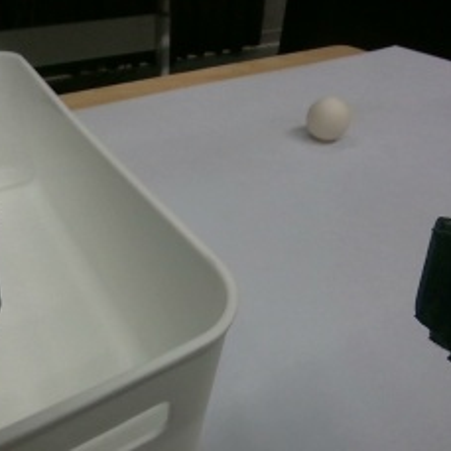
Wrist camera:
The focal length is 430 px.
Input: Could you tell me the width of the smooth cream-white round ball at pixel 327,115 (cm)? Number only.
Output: 3.7
